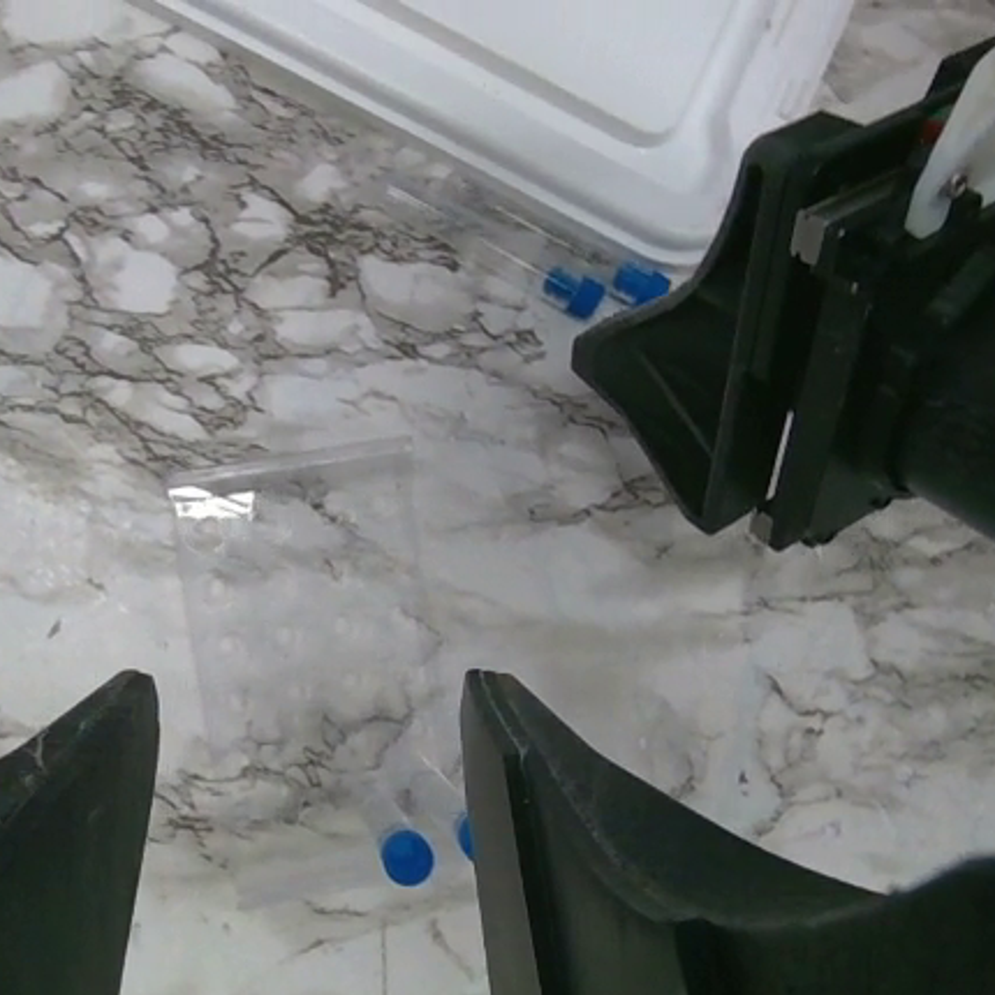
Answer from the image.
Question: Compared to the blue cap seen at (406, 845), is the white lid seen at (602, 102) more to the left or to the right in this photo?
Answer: right

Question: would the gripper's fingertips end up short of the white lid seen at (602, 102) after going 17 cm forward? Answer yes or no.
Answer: Yes.

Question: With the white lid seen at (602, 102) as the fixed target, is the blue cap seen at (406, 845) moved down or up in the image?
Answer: up

